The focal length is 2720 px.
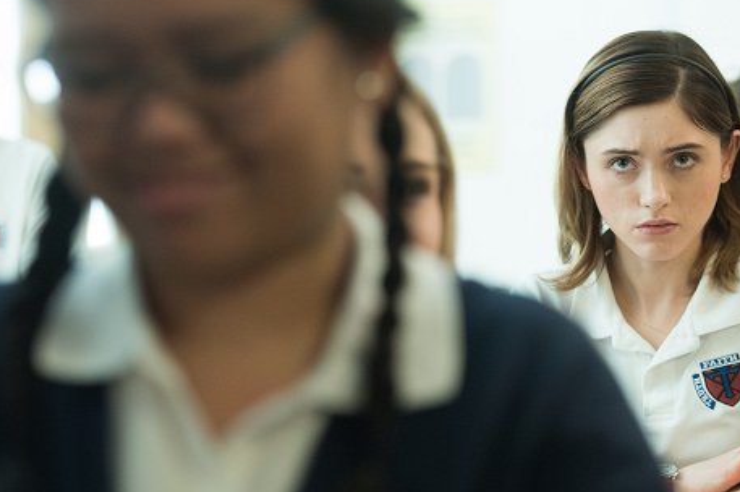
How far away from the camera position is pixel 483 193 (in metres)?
11.5

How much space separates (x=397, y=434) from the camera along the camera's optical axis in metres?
1.58

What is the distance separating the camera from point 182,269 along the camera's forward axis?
150cm

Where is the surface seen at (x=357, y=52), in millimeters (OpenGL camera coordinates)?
(-7, 109, -1532)

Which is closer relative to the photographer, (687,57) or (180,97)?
(180,97)

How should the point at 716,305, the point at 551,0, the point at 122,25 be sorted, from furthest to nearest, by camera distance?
the point at 551,0
the point at 716,305
the point at 122,25

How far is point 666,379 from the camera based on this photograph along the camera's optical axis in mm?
5143

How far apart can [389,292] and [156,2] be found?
29cm

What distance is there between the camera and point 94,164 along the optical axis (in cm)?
146

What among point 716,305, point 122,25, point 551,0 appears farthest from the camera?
point 551,0

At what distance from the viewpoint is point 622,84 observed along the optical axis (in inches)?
206

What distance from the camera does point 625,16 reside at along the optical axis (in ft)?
36.3

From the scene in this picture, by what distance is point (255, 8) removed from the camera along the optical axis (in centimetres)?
143

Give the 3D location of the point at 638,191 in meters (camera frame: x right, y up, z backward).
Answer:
(0.51, 0.10, -5.18)

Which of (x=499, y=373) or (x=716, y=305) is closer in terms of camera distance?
(x=499, y=373)

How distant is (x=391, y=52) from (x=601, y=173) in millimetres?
3775

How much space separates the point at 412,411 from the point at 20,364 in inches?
9.2

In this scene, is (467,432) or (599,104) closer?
(467,432)

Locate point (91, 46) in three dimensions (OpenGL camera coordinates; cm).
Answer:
(-15, 10, -143)

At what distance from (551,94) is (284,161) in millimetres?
9955

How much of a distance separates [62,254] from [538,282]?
391 cm

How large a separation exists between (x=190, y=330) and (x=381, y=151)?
0.54 ft

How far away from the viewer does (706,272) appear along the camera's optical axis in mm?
5222
